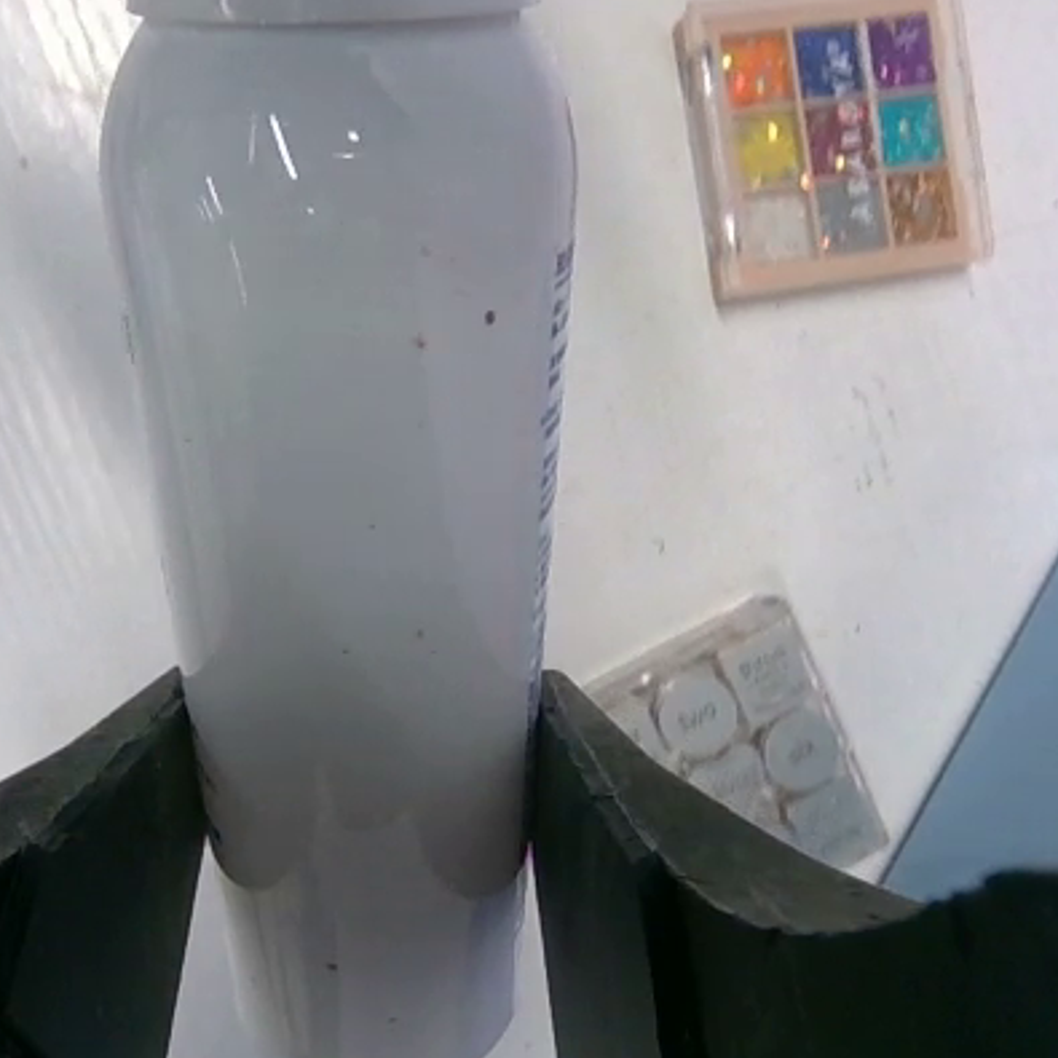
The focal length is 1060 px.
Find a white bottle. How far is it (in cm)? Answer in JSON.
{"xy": [341, 167], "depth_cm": 7.8}
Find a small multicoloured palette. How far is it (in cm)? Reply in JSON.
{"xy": [828, 97], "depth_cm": 26.0}
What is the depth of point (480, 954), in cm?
13.3
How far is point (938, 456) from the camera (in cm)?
27.2
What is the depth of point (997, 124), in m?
0.27
